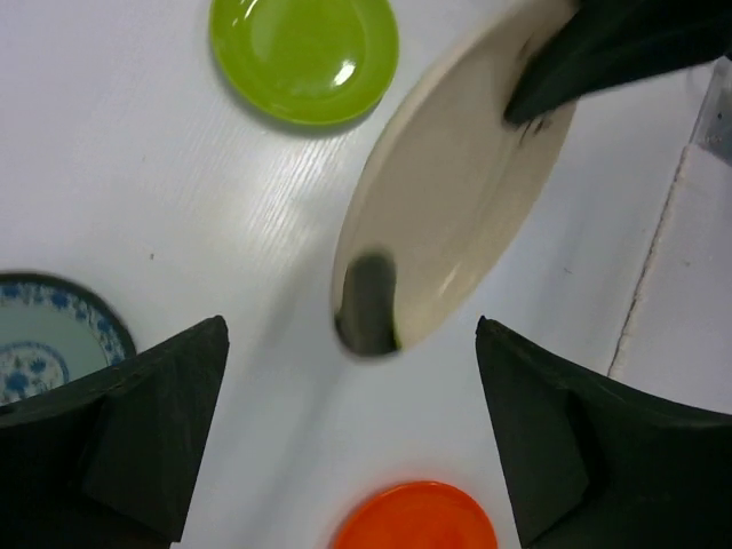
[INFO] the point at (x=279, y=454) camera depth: 35.3cm
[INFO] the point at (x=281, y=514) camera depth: 35.2cm
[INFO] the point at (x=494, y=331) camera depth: 13.2cm
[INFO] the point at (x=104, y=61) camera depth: 33.1cm
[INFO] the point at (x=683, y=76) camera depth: 46.9cm
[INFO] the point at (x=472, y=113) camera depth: 16.1cm
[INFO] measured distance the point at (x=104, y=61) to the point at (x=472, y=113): 30.7cm
